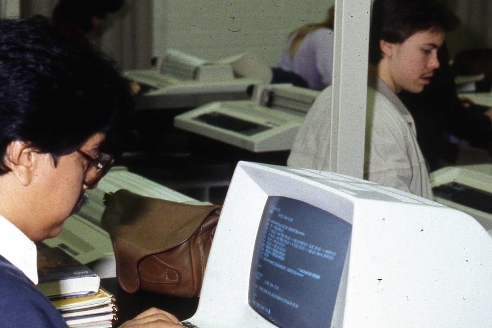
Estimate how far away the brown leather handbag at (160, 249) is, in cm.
158.2
